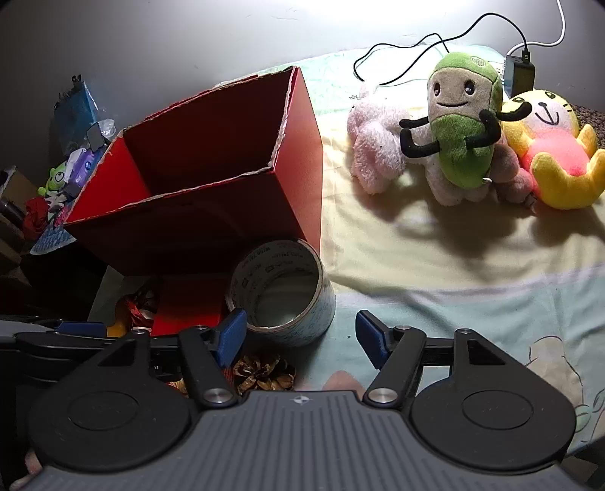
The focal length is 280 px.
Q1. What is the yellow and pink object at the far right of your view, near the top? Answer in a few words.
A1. a plush toy

Q2. What distance separates the pine cone @ (265,372) from the camera, in cm? No need to be exact.
A2. 20 cm

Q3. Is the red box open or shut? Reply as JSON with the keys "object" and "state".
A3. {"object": "red box", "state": "open"}

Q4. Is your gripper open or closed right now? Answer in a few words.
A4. It's open

